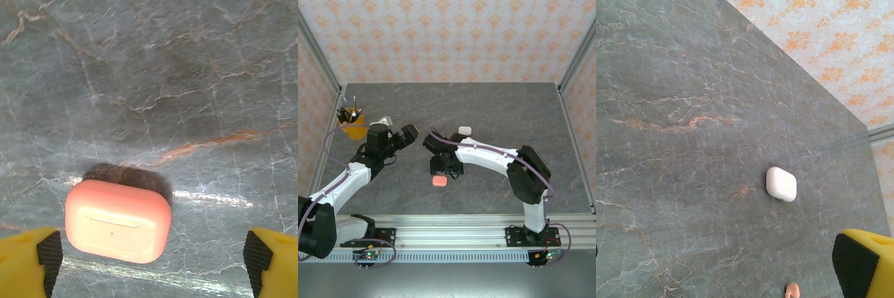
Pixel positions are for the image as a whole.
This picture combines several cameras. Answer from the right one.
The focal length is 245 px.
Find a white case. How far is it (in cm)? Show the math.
Location: (781, 184)
Edges: (774, 197), (787, 171)
Apparent size = √((787 - 774)² + (197 - 171)²) = 29 px
Physical size ≈ 4.4 cm
Depth = focal length · physical size / apparent size = 245 · 4.4 / 29 = 37.2 cm
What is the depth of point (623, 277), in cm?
20.4
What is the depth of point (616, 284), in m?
0.20
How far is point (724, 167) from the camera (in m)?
0.32
